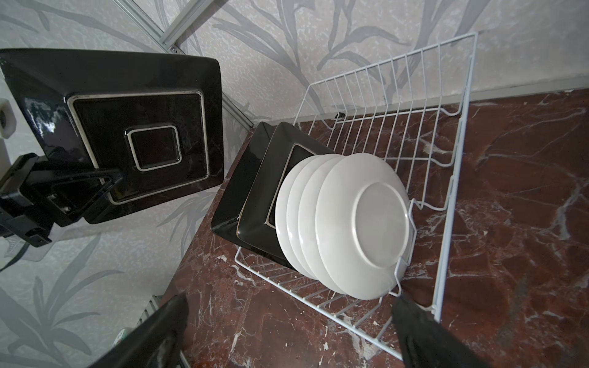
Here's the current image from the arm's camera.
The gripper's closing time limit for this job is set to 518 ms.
Prompt: Say the depth of the black square plate @ [136, 127]. Give it in centimetres. Digits only.
Response: 26.4

Prompt: Between the black square plate @ [136, 127] and point [167, 109], how far is it (centimetres)? Digits only.
Response: 4.3

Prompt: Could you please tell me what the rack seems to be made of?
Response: White-coated metal wire

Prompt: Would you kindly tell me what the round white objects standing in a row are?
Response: They are white plates.

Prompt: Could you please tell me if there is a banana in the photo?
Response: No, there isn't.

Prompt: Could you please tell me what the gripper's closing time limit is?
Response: 518 ms

Prompt: Estimate the camera's range to point [451, 71]. Give it in centimetres. Digits only.
Response: 41.0

